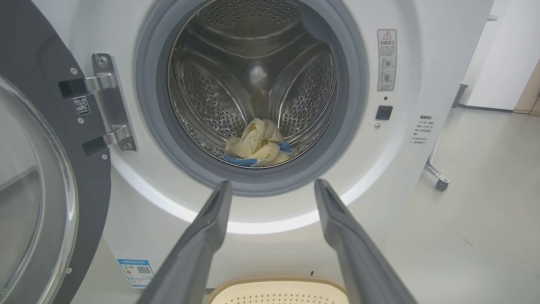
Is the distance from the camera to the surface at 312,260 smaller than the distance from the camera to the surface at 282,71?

yes

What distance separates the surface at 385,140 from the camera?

Around 31.8 cm.

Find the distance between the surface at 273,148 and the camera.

48.2 cm or so.

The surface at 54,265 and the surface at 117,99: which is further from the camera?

The surface at 117,99 is deeper.

